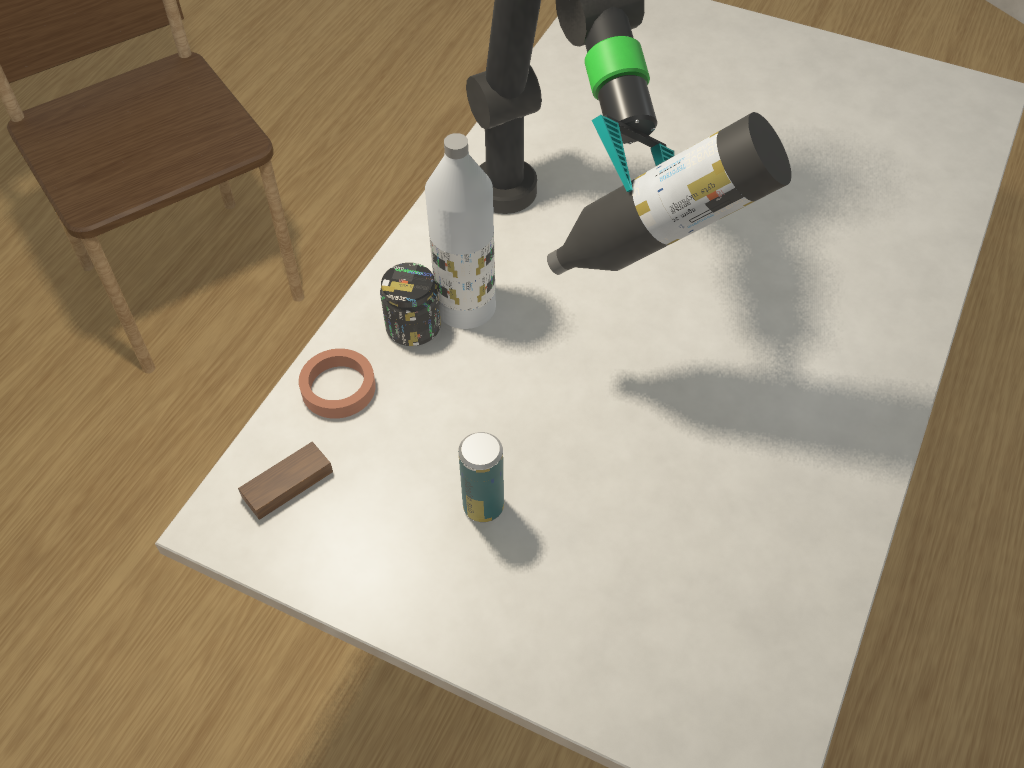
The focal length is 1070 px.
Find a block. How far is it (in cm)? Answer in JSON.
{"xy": [285, 480], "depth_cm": 136.3}
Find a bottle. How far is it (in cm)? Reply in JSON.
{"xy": [462, 236], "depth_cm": 139.0}
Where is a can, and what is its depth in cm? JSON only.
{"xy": [482, 476], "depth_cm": 125.9}
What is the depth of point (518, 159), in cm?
162.6
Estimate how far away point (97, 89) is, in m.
2.30
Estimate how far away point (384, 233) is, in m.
2.67
